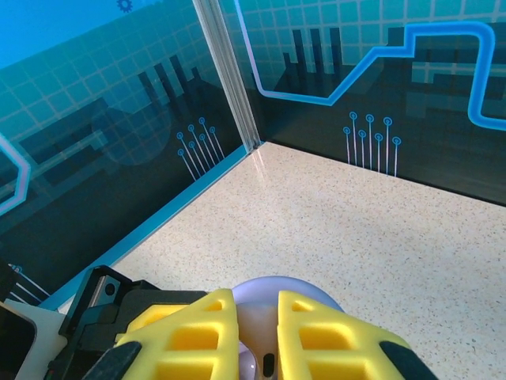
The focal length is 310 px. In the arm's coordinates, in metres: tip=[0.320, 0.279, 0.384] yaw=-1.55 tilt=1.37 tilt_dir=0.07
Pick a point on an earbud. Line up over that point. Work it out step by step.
Earbud: pixel (258, 332)
Where the gripper would land: (258, 308)
Gap right in the image ≈ 0.000 m
Gap up in the image ≈ -0.008 m
Image right, in the arm's axes = (cos(yaw), sin(yaw)) = (cos(-1.55), sin(-1.55)) = (0.021, -1.000)
Image up, in the arm's axes = (-sin(yaw), cos(yaw)) = (1.000, 0.021)
Move = gap right * image right + gap up * image up = 0.000 * (0.021, -1.000) + (-0.008) * (1.000, 0.021) = (-0.008, 0.000) m
Goal = tip + move = (0.320, 0.279) + (-0.008, 0.000) = (0.312, 0.279) m
Distance to move = sqrt((-0.008)^2 + 0.000^2) = 0.008 m
Already lined up (within 0.02 m)? 0.008 < 0.02, so yes
